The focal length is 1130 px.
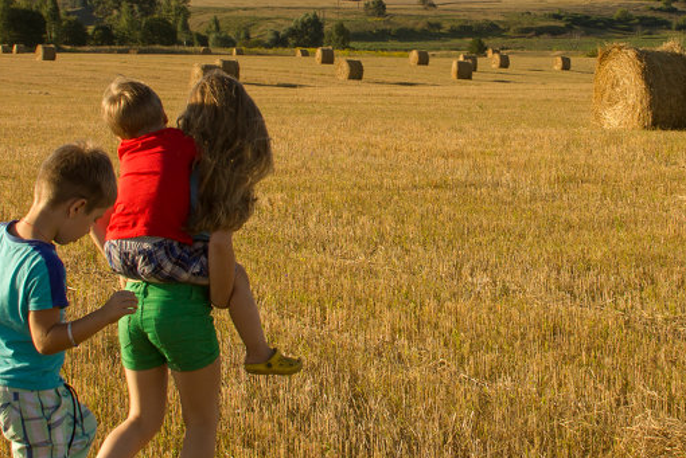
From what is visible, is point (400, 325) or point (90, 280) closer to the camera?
point (400, 325)

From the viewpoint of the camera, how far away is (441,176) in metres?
15.8

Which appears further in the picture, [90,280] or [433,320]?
[90,280]

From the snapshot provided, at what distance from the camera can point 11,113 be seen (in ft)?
94.6

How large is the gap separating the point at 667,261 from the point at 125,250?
6.58 m

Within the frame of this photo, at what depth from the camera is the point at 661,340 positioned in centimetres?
733

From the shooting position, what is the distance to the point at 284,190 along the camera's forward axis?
1461cm

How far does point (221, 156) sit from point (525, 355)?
331 cm

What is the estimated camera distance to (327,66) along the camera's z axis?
57254 millimetres

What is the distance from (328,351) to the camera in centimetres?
732

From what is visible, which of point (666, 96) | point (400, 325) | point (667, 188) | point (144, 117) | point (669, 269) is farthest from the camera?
point (666, 96)

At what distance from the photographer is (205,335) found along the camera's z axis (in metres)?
4.56

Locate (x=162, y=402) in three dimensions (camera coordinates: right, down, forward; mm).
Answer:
(-744, 714, 4817)

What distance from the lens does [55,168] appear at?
13.9 feet

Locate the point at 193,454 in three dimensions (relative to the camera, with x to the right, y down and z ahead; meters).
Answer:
(-0.60, 0.91, 4.72)

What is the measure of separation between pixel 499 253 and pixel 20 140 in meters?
13.6

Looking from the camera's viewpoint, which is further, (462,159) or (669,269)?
(462,159)

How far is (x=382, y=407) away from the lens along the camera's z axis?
6.18 metres

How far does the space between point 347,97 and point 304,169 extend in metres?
20.1

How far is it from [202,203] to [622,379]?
3178mm

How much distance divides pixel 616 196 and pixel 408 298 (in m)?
5.81

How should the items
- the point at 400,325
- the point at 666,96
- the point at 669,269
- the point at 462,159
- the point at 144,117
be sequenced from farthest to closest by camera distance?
the point at 666,96 > the point at 462,159 > the point at 669,269 > the point at 400,325 > the point at 144,117

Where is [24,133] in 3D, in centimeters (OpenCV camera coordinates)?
(-631, -193, 2296)
